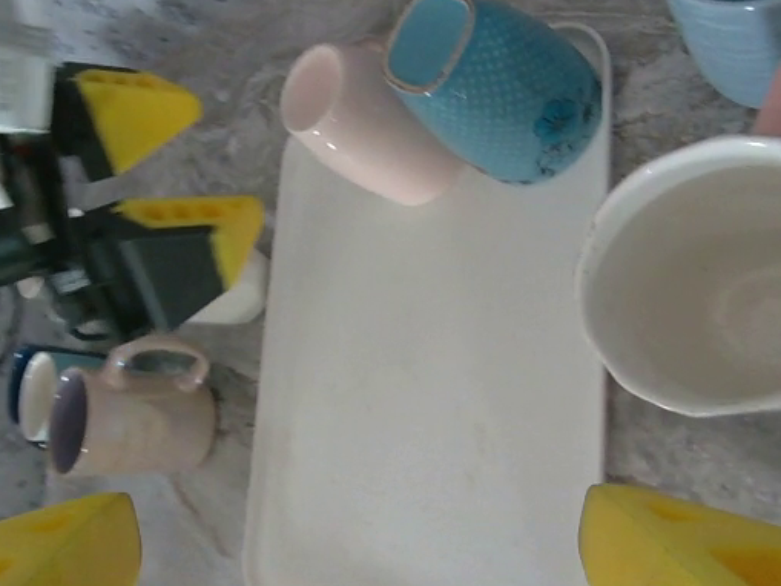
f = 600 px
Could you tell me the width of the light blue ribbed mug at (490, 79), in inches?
2.8 inches
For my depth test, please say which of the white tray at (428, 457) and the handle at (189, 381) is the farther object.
The handle
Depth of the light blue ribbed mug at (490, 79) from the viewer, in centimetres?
27.3 centimetres
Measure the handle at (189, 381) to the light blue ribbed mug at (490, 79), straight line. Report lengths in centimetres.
36.1 centimetres
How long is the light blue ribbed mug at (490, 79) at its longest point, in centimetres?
11.8 centimetres
